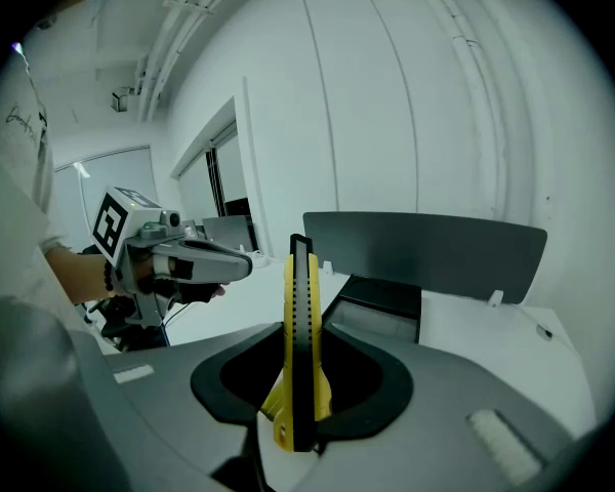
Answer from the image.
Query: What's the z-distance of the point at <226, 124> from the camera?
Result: Approximately 99.4 cm.
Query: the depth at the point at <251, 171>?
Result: It's about 81.0 cm away.
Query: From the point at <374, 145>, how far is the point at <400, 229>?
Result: It comes to 31.3 cm.
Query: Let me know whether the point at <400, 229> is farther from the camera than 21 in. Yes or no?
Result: no
